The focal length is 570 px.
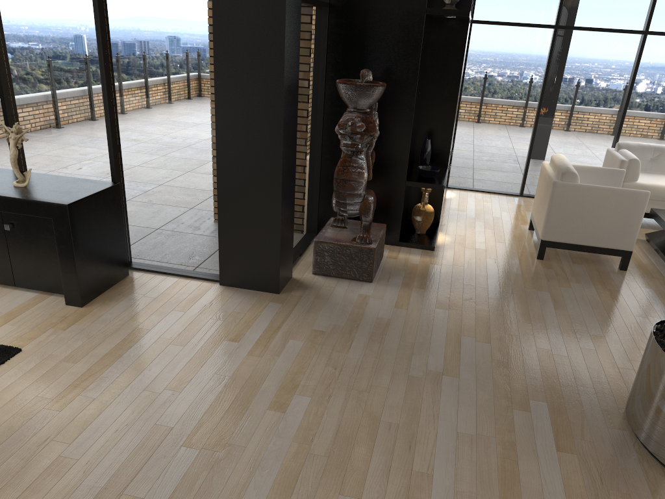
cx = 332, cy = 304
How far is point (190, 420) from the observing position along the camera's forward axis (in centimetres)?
295

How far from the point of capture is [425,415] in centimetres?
312

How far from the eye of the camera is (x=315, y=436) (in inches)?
114

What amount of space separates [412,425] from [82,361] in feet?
6.43

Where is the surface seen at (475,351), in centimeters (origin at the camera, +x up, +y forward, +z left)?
(-31, 378, -94)

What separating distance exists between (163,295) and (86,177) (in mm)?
1157

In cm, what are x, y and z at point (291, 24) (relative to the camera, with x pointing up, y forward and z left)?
(181, 370, 27)

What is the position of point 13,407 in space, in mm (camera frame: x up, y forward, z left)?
(-533, 2962, 1646)

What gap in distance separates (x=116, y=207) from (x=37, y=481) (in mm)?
2297

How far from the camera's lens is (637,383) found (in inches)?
121

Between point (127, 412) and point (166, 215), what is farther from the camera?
point (166, 215)

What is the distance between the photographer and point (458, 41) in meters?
5.40

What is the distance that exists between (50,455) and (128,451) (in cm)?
35

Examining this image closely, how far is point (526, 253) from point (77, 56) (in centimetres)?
420

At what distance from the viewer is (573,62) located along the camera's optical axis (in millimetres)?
6871

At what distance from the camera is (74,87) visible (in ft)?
13.7

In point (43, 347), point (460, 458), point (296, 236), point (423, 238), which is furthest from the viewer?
point (423, 238)

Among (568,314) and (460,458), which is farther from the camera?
(568,314)

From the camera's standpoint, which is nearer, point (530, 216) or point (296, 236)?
point (296, 236)

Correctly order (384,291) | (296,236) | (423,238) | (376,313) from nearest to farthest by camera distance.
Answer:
(376,313)
(384,291)
(296,236)
(423,238)

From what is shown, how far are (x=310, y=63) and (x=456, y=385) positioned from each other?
9.65 ft

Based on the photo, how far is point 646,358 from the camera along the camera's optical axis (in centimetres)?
301

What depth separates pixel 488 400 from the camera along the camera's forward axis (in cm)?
328
